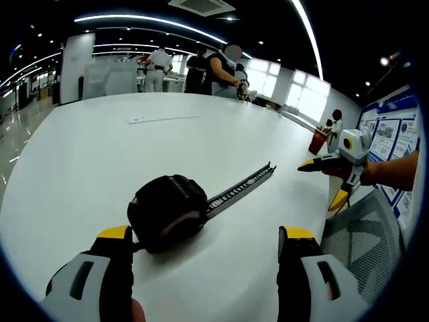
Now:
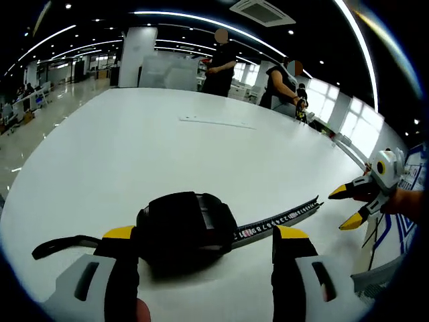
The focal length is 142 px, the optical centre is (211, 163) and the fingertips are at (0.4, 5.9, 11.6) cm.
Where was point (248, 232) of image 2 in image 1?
[216, 203]
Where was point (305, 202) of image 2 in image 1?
[260, 169]
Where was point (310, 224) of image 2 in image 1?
[270, 188]
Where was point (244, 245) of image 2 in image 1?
[217, 215]
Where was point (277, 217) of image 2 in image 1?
[237, 185]
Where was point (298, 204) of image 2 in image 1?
[254, 172]
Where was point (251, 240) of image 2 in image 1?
[221, 209]
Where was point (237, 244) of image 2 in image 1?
[211, 215]
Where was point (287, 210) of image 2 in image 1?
[245, 178]
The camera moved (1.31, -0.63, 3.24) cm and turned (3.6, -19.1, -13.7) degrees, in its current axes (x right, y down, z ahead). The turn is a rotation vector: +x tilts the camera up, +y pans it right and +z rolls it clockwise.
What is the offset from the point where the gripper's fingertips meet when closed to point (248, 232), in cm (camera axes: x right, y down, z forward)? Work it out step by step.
In image 1: (216, 203)
Lens distortion: too large to triangulate
Depth by eye ~ 16.7 cm
Right of the camera ~ 4.9 cm
Down from the camera ~ 9.1 cm
From the fingertips = (right, down, depth) - fingertips = (4.9, 9.1, 16.7) - (0.4, 5.9, 11.6) = (4.5, 3.2, 5.1) cm
Is that point where the fingertips would close? no
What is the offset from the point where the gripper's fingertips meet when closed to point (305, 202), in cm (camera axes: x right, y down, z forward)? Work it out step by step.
In image 1: (260, 169)
Lens distortion: too large to triangulate
Depth by eye ~ 23.9 cm
Right of the camera ~ 19.8 cm
Down from the camera ~ 8.2 cm
From the fingertips = (right, down, depth) - fingertips = (19.8, 8.2, 23.9) - (0.4, 5.9, 11.6) = (19.4, 2.3, 12.3) cm
Is that point where the fingertips would close? no
